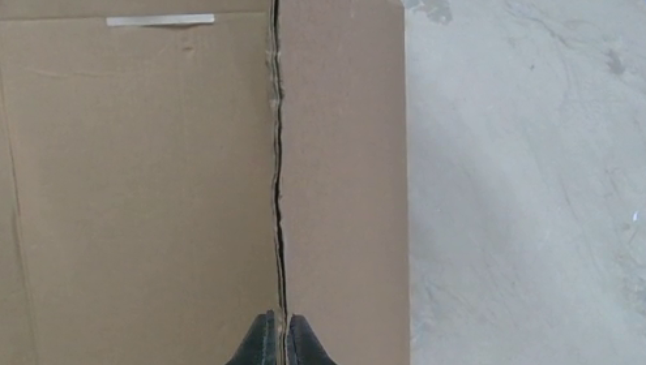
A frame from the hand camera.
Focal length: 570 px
The point at [514, 184] is how far from the camera in centimetres? Answer in a sentence. It's roughly 45.4 cm from the lens.
From the point at [507, 351], how far is the point at [215, 52] in centimetres? Tell me briefly. Around 29.1 cm, point to point.
How far is the point at [85, 250] from me, looking through this camera in centimetres? Answer in a sentence. I'd say 33.2 cm.
From this vantage point, how far off is the point at [507, 351] in centimetres? Tell me briefly. Around 41.4 cm.
